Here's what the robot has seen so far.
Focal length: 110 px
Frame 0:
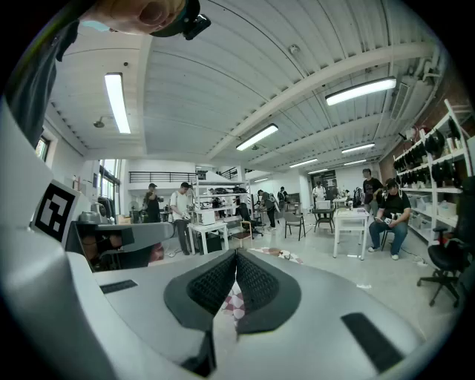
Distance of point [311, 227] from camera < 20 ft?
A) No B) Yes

B) Yes

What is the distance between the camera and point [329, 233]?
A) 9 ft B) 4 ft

A) 9 ft

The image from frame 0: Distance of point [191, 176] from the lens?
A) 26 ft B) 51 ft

A) 26 ft

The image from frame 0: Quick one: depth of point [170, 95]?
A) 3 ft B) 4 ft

B) 4 ft

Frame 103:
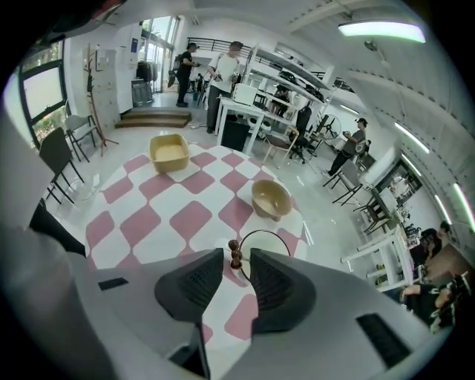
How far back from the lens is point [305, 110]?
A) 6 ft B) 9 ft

A) 6 ft

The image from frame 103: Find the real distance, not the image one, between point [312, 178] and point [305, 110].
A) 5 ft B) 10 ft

A) 5 ft

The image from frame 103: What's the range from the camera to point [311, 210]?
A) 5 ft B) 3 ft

A) 5 ft

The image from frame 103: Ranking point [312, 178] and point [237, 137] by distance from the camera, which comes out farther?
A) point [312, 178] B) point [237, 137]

A) point [312, 178]

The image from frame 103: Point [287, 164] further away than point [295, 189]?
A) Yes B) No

A) Yes

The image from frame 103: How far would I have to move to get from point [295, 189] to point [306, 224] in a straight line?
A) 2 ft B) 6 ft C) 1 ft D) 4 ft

A) 2 ft

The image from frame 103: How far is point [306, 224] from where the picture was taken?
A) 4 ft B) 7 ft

A) 4 ft

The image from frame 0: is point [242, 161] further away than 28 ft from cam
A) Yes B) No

B) No

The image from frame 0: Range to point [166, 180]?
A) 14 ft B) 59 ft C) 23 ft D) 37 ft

C) 23 ft

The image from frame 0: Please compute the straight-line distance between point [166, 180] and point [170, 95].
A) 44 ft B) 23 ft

B) 23 ft

